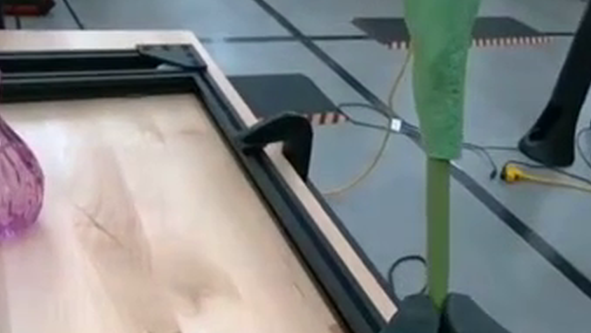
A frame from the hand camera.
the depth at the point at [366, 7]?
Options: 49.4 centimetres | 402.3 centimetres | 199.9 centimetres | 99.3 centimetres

402.3 centimetres

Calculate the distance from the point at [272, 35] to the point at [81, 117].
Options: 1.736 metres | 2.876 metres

2.876 metres

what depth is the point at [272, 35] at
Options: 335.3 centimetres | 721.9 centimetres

335.3 centimetres

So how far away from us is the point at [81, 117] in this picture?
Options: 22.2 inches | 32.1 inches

22.2 inches

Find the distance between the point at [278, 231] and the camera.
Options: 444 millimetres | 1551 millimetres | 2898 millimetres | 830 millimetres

444 millimetres

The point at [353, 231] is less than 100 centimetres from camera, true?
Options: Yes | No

No

